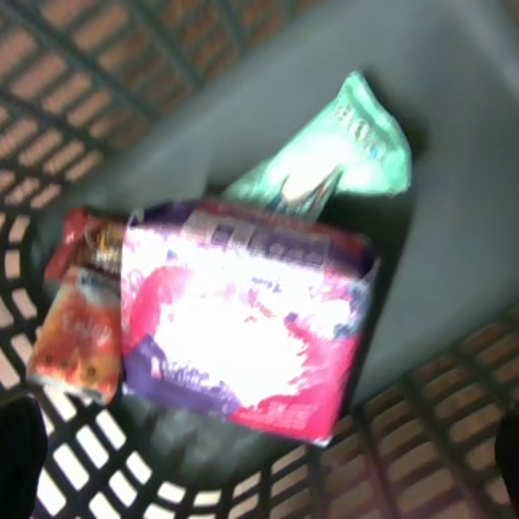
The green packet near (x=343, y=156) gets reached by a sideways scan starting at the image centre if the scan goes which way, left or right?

right

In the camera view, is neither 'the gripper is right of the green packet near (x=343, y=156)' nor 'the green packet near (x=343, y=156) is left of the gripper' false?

no

